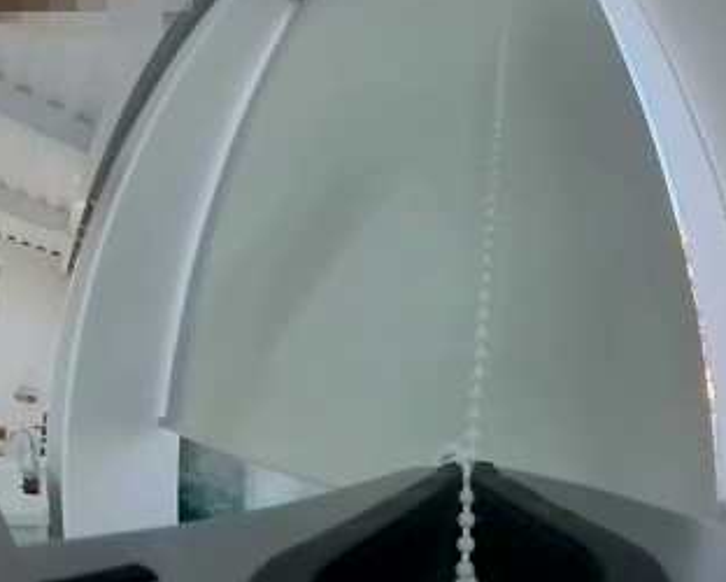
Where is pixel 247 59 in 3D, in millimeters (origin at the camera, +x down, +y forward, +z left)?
(-644, 930, 360)

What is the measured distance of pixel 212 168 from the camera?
2.749ft

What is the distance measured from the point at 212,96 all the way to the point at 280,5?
48.5cm

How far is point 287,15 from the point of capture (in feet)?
3.422

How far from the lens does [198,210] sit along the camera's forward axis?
0.805 metres

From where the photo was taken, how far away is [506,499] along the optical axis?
0.255ft

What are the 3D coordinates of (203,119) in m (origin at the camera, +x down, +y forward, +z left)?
(-0.405, 0.830, 0.405)

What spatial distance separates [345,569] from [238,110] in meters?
1.041

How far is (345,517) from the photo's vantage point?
80 millimetres

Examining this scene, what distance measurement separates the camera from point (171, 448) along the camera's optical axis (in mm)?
627

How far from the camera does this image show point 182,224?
0.773m

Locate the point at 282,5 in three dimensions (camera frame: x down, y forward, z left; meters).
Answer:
(-0.936, 1.032, 0.326)

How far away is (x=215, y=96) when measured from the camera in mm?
857

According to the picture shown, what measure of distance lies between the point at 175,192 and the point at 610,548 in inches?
35.34

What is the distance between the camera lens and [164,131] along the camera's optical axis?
0.760 m
